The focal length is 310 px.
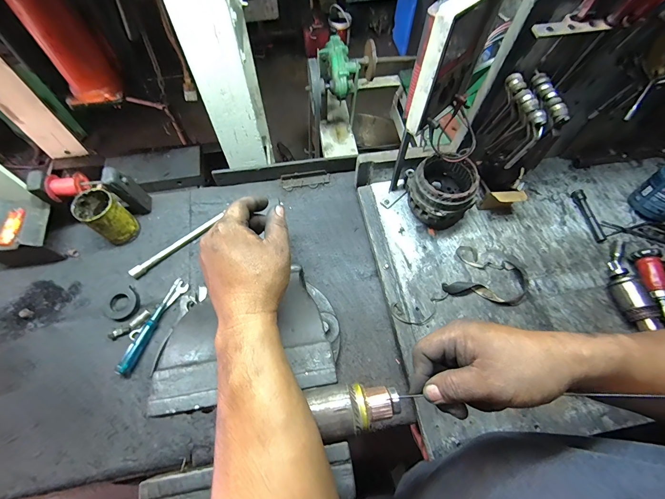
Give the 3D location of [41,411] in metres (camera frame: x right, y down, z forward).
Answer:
(-0.536, 0.298, 0.575)

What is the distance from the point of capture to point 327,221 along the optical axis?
2.479 feet

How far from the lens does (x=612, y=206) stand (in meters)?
0.728

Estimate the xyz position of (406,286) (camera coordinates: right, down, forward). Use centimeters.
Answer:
(15.1, 7.6, 64.2)

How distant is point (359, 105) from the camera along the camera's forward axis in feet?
6.279

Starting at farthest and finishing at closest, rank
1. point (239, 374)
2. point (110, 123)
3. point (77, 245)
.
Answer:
point (110, 123), point (77, 245), point (239, 374)

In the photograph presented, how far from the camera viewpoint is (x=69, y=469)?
20.63 inches

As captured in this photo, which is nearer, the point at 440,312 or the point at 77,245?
the point at 440,312

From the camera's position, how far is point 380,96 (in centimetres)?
183.9

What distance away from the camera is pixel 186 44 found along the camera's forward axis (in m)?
0.595

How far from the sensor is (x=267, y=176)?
779mm

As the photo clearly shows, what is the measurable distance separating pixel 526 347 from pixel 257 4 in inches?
112.37

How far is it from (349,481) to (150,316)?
0.515m

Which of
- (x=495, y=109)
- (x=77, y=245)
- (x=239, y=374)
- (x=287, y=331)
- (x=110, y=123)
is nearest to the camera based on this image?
(x=239, y=374)

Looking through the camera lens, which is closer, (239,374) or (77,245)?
(239,374)

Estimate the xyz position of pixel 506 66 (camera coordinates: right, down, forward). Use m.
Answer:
(0.294, -0.309, 0.529)

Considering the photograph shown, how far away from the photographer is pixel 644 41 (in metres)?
0.497

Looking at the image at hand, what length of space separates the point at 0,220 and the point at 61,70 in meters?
0.354

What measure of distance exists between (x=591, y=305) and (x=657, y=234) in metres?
0.255

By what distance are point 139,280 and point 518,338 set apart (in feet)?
2.303

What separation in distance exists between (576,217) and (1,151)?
2.744m

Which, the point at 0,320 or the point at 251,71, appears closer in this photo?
the point at 0,320

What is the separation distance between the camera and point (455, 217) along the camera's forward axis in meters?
0.641
